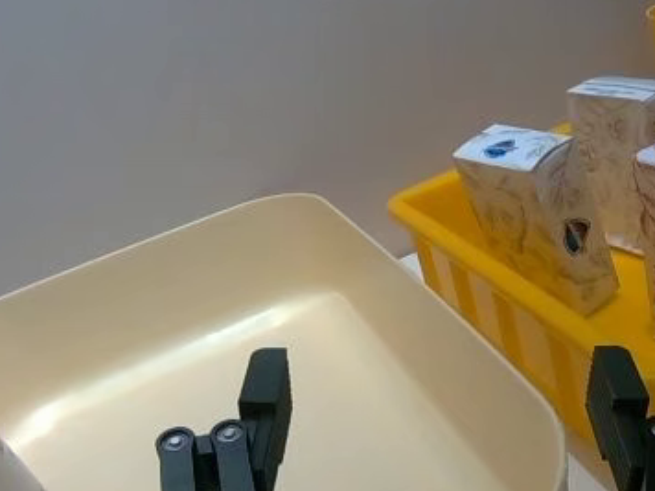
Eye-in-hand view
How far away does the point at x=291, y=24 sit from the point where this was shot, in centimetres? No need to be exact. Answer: 45 centimetres.
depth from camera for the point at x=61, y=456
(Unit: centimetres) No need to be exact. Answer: 43 centimetres.
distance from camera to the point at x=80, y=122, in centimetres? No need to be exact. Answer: 44 centimetres.
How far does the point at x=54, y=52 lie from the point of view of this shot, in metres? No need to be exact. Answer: 0.42 metres.
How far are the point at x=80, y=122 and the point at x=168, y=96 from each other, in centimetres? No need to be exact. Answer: 5 centimetres.
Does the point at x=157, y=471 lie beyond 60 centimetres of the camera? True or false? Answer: False.
